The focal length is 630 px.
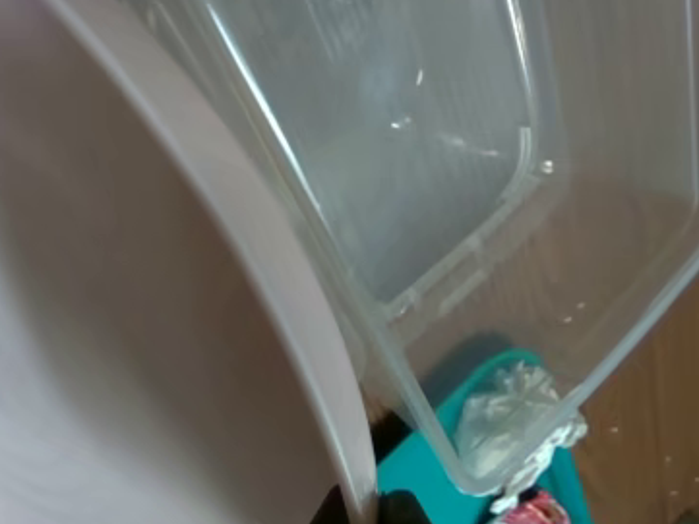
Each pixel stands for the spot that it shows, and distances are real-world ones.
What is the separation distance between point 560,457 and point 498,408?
131 millimetres

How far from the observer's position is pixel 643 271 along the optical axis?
290 millimetres

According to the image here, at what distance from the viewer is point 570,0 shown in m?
0.29

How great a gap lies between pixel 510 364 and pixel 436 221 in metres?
0.12

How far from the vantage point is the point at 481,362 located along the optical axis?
38.0cm

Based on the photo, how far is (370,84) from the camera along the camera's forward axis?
10.78 inches

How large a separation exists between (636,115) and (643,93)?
0.01 meters

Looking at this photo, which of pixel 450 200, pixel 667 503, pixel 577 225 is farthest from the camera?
pixel 667 503

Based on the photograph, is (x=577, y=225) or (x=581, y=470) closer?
(x=577, y=225)

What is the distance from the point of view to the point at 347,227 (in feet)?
0.95

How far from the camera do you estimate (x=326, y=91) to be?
0.860 feet

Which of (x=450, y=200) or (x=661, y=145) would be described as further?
(x=450, y=200)

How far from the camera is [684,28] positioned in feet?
0.80

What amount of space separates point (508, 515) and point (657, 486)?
0.945 feet

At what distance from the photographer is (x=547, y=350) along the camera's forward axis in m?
0.42

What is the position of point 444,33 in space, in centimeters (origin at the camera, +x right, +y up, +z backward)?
(4.3, 10.3, -28.8)

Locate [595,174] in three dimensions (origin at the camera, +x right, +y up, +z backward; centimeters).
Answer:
(13.4, 4.7, -33.8)

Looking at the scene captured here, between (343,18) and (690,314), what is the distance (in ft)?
1.43

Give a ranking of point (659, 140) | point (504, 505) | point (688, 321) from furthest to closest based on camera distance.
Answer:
point (688, 321) → point (504, 505) → point (659, 140)

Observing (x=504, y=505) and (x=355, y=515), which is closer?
(x=355, y=515)

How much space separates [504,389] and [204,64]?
0.25m

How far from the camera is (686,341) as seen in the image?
1.810 feet

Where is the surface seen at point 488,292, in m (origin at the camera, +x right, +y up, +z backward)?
(0.082, -0.018, -0.366)
